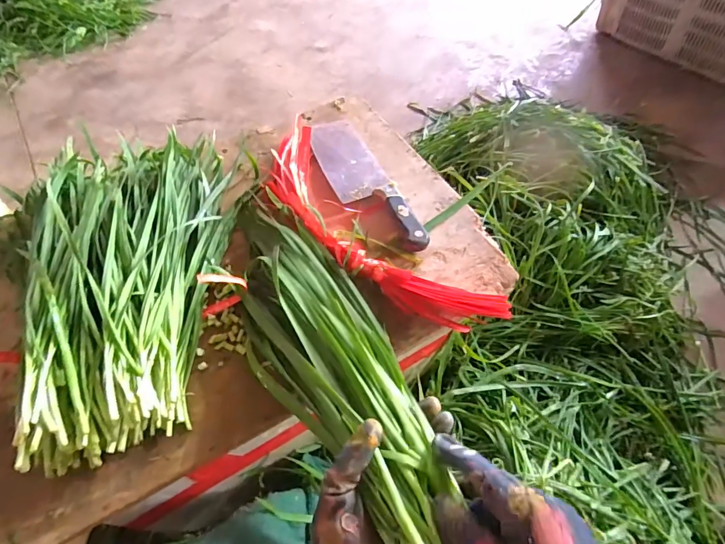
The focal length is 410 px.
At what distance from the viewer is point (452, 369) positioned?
0.695 metres

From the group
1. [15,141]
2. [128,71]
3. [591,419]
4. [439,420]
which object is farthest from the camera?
[128,71]

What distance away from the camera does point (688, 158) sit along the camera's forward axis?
1.057 m

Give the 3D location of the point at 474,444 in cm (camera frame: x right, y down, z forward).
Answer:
(16.4, 25.2, 60.0)

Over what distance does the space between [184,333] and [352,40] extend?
145.2 cm

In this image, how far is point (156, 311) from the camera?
0.403m

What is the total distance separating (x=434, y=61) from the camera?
1.364 metres

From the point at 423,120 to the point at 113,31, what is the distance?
1350 millimetres

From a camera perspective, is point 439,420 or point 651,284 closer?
point 439,420

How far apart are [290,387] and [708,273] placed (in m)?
0.997

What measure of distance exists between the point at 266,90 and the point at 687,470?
1441 mm

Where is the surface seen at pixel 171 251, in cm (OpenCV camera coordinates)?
(-21.2, -2.3, 45.5)

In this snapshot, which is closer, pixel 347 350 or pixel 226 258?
pixel 347 350

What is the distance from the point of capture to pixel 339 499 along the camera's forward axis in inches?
11.35

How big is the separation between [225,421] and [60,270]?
0.228 m

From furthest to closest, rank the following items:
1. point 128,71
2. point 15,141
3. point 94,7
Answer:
point 94,7
point 128,71
point 15,141

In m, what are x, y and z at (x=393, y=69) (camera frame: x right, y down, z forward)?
(0.102, -0.672, 1.364)

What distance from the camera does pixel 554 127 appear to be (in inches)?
34.47

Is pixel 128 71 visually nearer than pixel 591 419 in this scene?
No

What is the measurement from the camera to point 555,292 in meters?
0.738

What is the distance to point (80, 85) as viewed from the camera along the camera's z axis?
56.65 inches

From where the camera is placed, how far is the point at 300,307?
406mm

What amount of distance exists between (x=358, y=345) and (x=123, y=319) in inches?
8.82
